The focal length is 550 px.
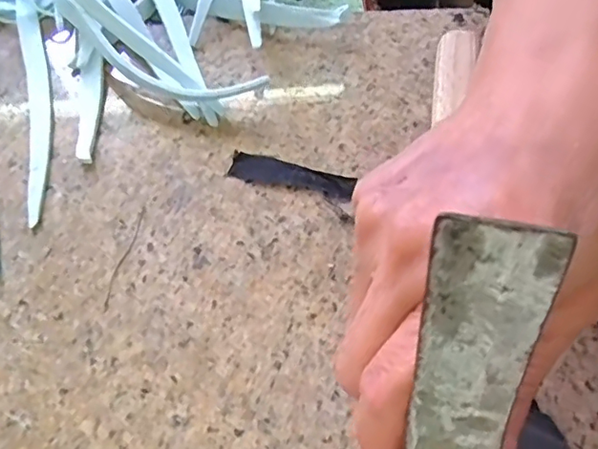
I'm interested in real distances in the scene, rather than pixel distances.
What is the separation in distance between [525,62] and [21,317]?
0.22 meters

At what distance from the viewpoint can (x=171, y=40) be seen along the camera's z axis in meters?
0.31

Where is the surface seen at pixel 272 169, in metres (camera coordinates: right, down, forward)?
(-0.013, -0.027, 0.274)

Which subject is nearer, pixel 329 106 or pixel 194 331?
pixel 194 331

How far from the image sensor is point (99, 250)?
0.25 metres

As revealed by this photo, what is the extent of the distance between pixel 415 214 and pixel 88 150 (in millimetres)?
193

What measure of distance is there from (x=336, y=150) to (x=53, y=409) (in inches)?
6.84

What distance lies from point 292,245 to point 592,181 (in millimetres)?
146

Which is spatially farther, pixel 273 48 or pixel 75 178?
pixel 273 48

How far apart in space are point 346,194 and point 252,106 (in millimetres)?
72

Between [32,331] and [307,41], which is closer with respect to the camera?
[32,331]

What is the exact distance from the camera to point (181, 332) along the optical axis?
0.24 metres

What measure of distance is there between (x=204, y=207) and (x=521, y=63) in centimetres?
15.5

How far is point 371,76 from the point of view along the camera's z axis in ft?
1.00

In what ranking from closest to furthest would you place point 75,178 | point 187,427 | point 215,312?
point 187,427 → point 215,312 → point 75,178

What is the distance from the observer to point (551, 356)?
142 millimetres

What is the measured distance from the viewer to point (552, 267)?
99 millimetres

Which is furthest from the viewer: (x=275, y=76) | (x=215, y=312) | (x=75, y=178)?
(x=275, y=76)

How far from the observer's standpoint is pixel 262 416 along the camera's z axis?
22.2 cm

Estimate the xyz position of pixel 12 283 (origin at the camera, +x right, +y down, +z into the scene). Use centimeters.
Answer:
(-12.7, 2.6, 24.4)

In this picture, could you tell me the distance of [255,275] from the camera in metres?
0.25

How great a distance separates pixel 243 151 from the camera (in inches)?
11.05

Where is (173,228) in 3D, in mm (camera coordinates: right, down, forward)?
(-59, 2, 259)
